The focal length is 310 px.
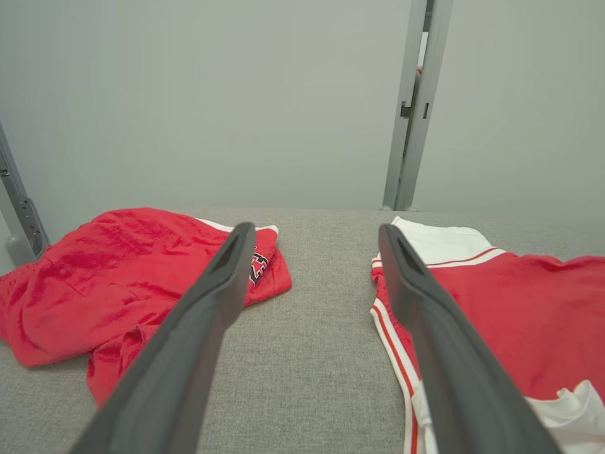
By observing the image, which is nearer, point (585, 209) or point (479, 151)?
point (479, 151)

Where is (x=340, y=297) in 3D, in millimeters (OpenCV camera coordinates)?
(38, 70, 307)

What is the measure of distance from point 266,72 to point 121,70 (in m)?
0.328

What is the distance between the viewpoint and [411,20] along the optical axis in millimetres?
605

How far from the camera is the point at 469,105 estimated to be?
680 millimetres

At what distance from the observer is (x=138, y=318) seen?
0.787ft

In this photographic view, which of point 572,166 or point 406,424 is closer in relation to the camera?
point 406,424

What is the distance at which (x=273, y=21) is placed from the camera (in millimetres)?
614

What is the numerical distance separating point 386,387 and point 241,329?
0.127 meters

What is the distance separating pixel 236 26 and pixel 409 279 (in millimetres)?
712

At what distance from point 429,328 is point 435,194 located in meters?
0.796

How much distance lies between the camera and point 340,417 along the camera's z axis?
0.700 feet

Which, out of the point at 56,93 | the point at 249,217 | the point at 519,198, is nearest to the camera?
the point at 249,217

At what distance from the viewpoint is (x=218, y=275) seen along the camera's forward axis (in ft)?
0.272

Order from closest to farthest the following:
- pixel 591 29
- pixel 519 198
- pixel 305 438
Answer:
pixel 305 438 → pixel 591 29 → pixel 519 198

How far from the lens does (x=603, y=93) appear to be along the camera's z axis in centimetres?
65.3

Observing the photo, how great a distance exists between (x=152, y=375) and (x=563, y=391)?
243 millimetres

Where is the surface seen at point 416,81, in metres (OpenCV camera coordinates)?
(0.255, -0.327, 0.671)

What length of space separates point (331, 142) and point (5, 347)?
2.153ft

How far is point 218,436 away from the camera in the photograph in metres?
0.203

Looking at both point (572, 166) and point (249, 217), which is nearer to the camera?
point (249, 217)

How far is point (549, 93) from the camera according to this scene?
65.8 cm

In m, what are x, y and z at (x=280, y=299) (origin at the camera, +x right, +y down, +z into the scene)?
(-0.021, 0.071, 0.304)
